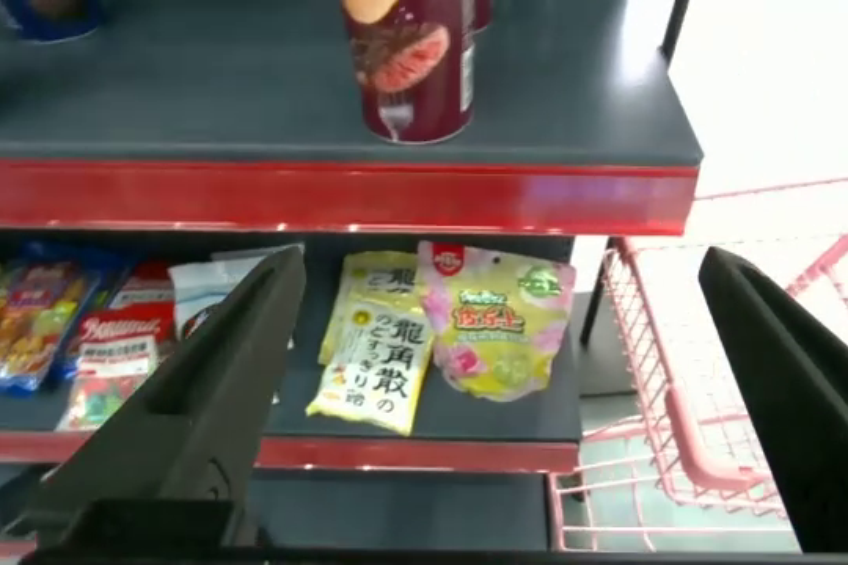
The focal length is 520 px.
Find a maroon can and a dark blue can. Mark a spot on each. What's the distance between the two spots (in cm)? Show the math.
Maroon can: at (410, 33), depth ~ 24.1 cm
Dark blue can: at (38, 29), depth ~ 38.0 cm
Offset across the image ~ 29.3 cm
Depth offset = 38.0 - 24.1 = 13.9 cm
Straight-line distance = sqrt(offset across the image**2 + depth offset**2) = sqrt(29.3**2 + 13.9**2) = 32.4 cm
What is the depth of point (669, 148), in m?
0.285
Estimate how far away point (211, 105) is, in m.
0.329
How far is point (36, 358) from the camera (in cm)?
66.9
